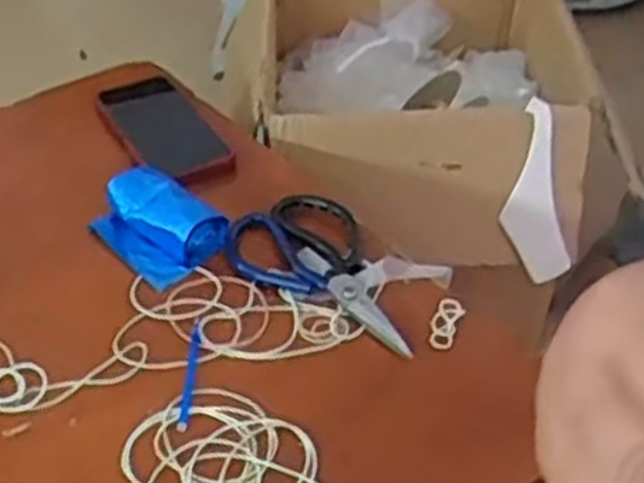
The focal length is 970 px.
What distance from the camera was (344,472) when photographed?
60.9 cm

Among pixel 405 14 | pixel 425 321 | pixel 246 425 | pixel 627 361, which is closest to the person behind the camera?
pixel 627 361

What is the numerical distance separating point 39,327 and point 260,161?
0.846 feet

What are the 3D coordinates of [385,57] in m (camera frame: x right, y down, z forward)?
(0.083, -0.240, 1.267)

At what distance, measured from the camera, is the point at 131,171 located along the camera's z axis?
810 mm

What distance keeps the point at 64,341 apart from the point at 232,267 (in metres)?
0.139

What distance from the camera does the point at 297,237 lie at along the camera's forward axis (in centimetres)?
78.5

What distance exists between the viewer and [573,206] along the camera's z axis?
0.963m

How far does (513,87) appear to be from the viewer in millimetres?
1182

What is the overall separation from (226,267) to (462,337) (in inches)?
7.43

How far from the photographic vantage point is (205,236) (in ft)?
2.477

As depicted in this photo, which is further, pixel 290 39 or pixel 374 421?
pixel 290 39

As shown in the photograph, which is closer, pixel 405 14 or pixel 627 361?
pixel 627 361

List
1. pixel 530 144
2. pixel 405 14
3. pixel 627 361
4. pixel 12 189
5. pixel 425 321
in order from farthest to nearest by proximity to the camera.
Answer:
pixel 405 14, pixel 530 144, pixel 12 189, pixel 425 321, pixel 627 361

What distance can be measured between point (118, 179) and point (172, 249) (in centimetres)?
9.4

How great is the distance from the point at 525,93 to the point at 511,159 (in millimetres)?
243

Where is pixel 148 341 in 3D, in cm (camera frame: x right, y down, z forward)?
(-12.5, 7.2, 70.2)

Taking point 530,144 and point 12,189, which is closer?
point 12,189

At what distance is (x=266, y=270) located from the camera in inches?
29.61

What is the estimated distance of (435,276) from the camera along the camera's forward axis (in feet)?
2.485

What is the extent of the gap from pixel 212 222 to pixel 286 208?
0.081m

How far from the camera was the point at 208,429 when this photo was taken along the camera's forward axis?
63.7cm

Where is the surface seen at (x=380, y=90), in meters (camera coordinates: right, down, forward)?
(0.076, -0.198, 1.274)
